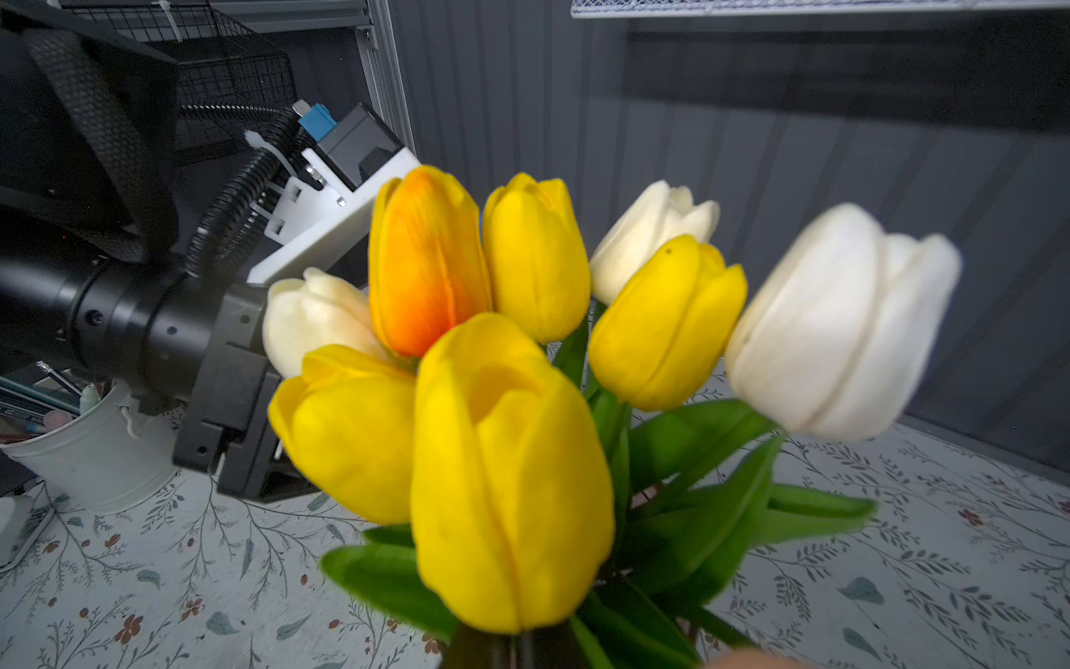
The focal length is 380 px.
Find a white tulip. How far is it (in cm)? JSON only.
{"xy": [830, 347], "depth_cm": 7.1}
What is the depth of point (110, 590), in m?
0.33
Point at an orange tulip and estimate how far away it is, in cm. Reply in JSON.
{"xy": [429, 282], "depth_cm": 9.0}
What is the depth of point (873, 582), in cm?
30.0
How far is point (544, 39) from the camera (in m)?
0.48
